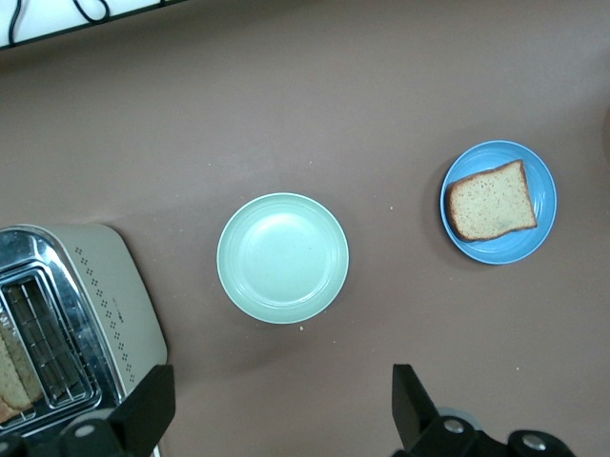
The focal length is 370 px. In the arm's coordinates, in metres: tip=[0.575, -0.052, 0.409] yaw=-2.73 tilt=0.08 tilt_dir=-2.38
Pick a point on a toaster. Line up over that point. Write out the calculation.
Toaster: at (79, 321)
Going straight down, the gripper lands at: (281, 257)
Gap right in the picture ≈ -0.212 m
Gap up in the picture ≈ -0.040 m
Picture right, in the arm's axes = (cos(yaw), sin(yaw)) = (cos(-2.73), sin(-2.73)) = (-0.916, -0.400)
Picture up, in the arm's axes = (-sin(yaw), cos(yaw)) = (0.400, -0.916)
Move = gap right × picture right + gap up × picture up = -0.212 × (-0.916, -0.400) + (-0.040) × (0.400, -0.916) = (0.178, 0.121) m
New position = tip + move = (0.575, -0.052) + (0.178, 0.121) = (0.753, 0.069) m
Distance to move = √(0.178² + 0.121²) = 0.215 m
Lined up already (within 0.02 m)? 0.215 ≥ 0.02, so no
